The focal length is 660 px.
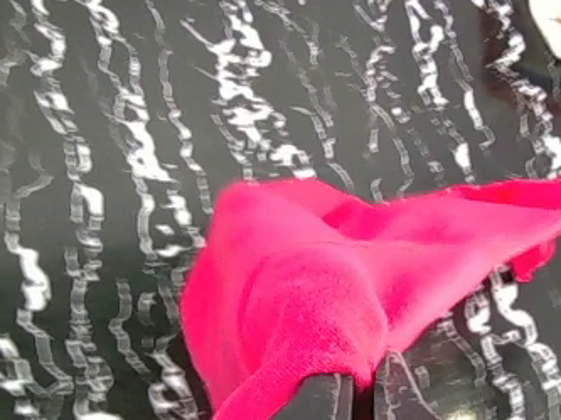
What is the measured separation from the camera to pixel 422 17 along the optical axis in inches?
30.11

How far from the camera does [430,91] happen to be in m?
0.72

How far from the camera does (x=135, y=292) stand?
55.9 cm

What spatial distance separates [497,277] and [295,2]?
1.191 feet

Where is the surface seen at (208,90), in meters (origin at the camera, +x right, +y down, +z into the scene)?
(-0.067, -0.113, 0.661)

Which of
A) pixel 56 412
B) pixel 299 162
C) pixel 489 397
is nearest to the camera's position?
pixel 56 412

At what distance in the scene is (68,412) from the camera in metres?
0.51

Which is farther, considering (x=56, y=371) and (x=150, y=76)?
(x=150, y=76)

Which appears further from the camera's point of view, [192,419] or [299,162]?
[299,162]

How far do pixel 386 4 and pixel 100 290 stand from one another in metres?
0.45

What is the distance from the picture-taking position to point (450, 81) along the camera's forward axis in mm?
731

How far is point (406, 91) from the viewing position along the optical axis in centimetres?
71.2

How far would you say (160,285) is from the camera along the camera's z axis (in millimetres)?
565

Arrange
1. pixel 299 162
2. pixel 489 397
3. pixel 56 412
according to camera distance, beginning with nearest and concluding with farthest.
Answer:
pixel 56 412 → pixel 489 397 → pixel 299 162

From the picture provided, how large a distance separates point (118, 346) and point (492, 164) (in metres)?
0.42

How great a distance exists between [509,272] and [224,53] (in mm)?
359

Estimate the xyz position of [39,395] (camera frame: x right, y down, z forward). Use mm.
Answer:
(-180, 140, 511)

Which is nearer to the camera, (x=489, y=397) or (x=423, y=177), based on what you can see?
(x=489, y=397)

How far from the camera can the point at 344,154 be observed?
660 millimetres

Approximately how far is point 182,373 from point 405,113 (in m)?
0.35

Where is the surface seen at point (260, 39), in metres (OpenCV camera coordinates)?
(-0.018, -0.172, 0.701)

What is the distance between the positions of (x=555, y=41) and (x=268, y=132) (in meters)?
0.39

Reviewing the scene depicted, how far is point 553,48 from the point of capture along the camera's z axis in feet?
2.59
